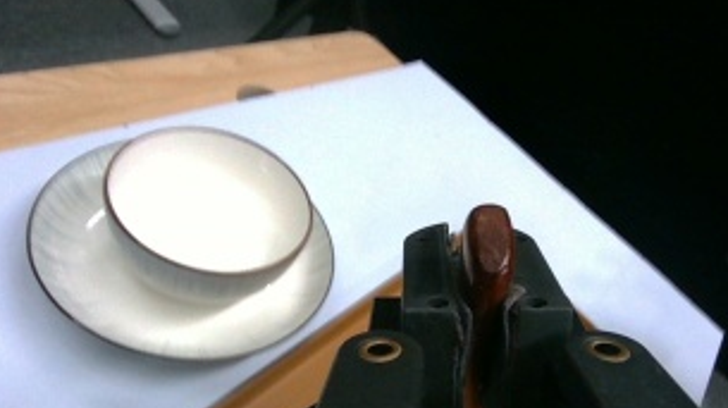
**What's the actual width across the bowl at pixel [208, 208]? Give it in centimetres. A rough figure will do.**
11 centimeters

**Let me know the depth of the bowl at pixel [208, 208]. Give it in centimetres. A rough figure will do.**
33 centimeters

